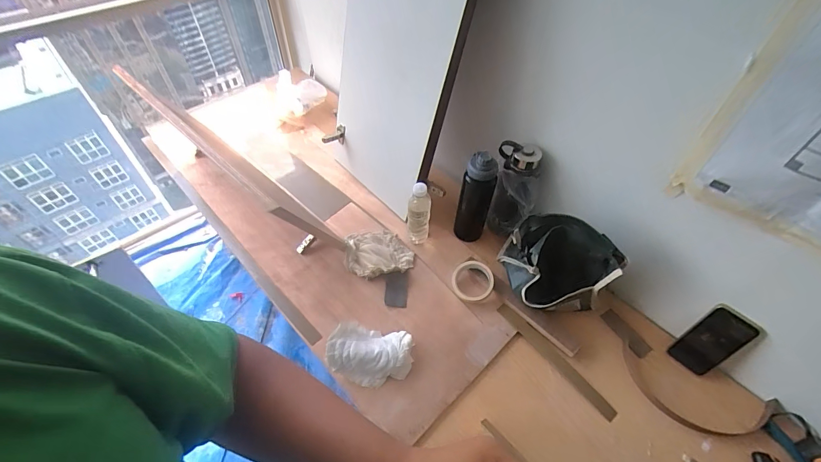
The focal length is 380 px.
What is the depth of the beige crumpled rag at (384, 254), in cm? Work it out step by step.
Edge pixels: (346, 255), (415, 255)
Actual size ≈ 17.5 cm
Apparent size = 415 − 346 = 69 px
Distance from the camera = focal length × actual size / apparent size = 380 × 17.5 / 69 = 96.4 cm
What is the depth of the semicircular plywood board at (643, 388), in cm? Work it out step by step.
Edge pixels: (621, 347), (780, 413)
Actual size ≈ 35.4 cm
Apparent size = √((780 − 621)² + (413 − 347)²) = 172 px
Distance from the camera = focal length × actual size / apparent size = 380 × 35.4 / 172 = 78.2 cm
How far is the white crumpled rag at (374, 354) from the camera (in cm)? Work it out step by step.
Edge pixels: (325, 355), (412, 356)
Actual size ≈ 18.0 cm
Apparent size = √((412 − 325)² + (356 − 355)²) = 87 px
Distance from the camera = focal length × actual size / apparent size = 380 × 18.0 / 87 = 78.6 cm
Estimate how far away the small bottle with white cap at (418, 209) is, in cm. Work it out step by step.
Edge pixels: (421, 182), (416, 244)
Actual size ≈ 15.7 cm
Apparent size = √((421 − 416)² + (244 − 182)²) = 62 px
Distance from the camera = focal length × actual size / apparent size = 380 × 15.7 / 62 = 96.2 cm
